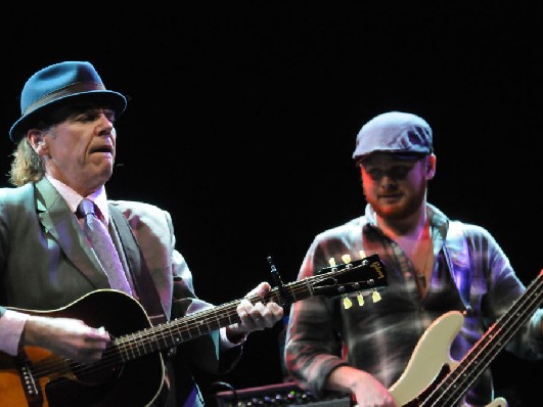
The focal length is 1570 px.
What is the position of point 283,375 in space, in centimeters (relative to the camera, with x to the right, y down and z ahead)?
(7, 94, 859)

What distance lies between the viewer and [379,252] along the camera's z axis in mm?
7210

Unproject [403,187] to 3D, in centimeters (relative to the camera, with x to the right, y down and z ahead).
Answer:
(60, -7, 716)

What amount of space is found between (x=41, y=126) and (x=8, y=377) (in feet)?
4.52

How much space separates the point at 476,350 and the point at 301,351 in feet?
2.81

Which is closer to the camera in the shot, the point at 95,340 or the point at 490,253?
the point at 95,340

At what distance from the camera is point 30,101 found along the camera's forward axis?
6.76 meters

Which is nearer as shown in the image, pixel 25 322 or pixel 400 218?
pixel 25 322

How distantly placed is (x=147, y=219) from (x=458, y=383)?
154cm

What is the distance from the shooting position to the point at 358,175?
36.5 feet

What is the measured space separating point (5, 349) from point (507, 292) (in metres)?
2.47

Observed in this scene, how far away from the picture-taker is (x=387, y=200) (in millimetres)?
7175

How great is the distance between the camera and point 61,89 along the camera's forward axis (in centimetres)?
664

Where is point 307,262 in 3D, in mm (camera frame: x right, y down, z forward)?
(167, 274, 7306)

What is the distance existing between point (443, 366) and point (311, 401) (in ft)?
3.02

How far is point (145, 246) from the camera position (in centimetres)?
677

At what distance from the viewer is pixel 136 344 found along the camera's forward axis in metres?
5.98

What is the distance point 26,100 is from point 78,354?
4.90ft

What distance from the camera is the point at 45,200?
6.50 metres

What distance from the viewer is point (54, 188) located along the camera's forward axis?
663 centimetres

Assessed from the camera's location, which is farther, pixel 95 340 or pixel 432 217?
pixel 432 217
